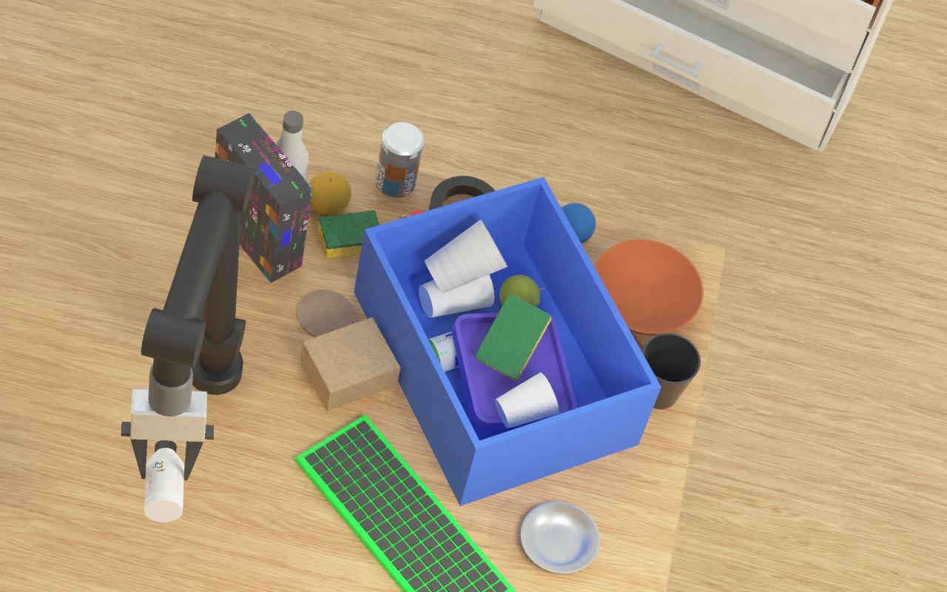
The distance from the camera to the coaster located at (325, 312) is 3.60 m.
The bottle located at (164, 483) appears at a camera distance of 3.16 m.
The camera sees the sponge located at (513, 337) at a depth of 3.49 m.
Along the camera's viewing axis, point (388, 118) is 4.67 m out.
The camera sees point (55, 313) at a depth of 3.54 m.
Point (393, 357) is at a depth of 3.51 m.
